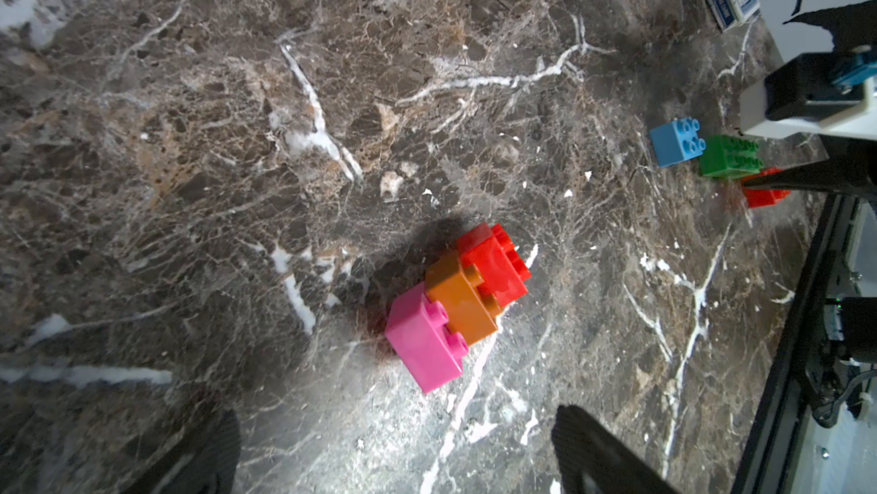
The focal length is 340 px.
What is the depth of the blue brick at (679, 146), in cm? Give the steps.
Real span: about 3.1 cm
Opposite edges: (672, 122), (684, 160)
Span in the image = sqrt((684 - 672)^2 + (160 - 122)^2) = 40 px
Distance = focal length * real span / span in the image = 340 * 3.1 / 40 = 26.4 cm
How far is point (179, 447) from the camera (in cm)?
7.8
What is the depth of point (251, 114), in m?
0.16
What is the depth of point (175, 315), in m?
0.13
